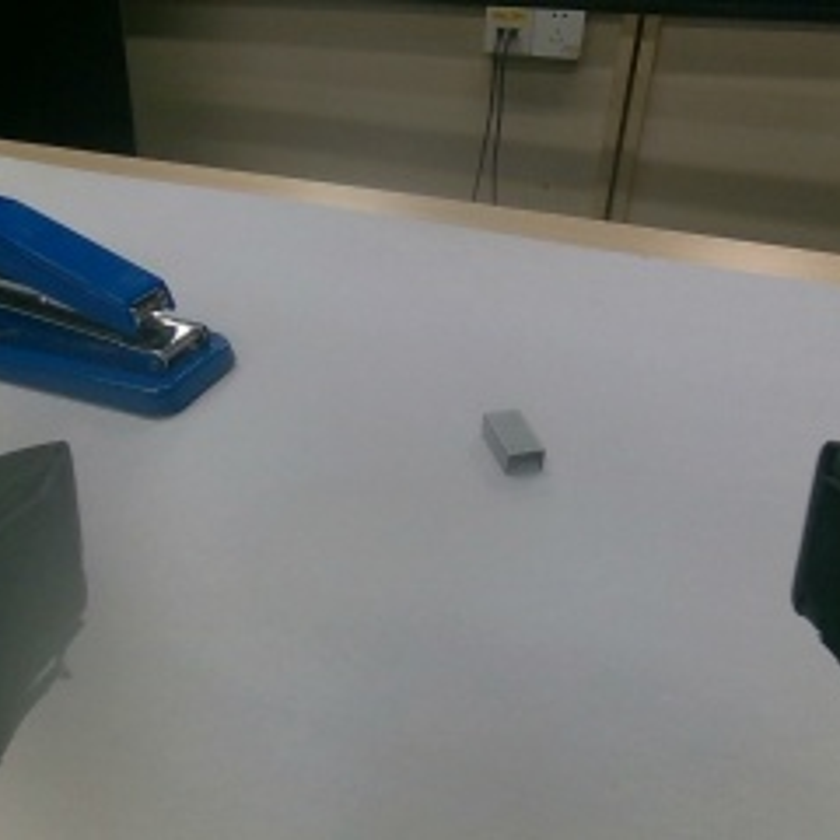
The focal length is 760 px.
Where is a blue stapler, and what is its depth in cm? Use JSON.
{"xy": [50, 320], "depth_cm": 28.5}
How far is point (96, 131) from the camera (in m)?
1.275
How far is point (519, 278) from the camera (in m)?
0.363
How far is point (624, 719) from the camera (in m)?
0.169
